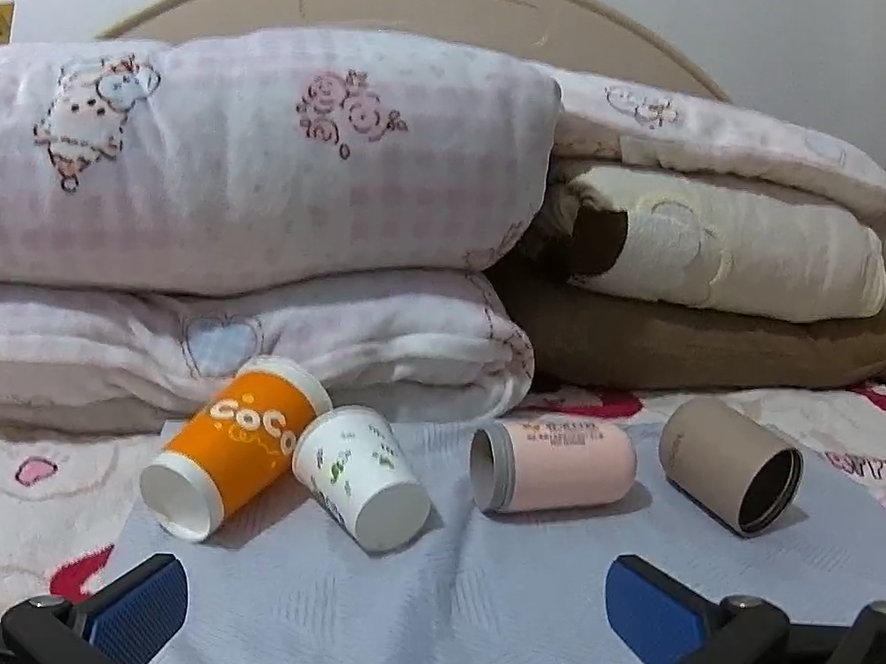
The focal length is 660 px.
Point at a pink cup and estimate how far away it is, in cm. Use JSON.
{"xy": [552, 468], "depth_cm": 42.5}
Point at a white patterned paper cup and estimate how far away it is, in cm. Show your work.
Location: (359, 475)
Edges: (315, 420), (417, 536)
Size in the image = sqrt((417 - 315)^2 + (536 - 420)^2) = 154 px
Real size: about 10.0 cm
Depth = focal length * real size / size in the image = 660 * 10.0 / 154 = 42.9 cm
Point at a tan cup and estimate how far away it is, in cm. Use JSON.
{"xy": [728, 475], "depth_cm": 41.7}
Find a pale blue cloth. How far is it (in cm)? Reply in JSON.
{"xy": [381, 639], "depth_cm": 32.6}
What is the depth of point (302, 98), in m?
0.460
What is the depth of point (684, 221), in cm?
62.8
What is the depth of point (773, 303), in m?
0.688
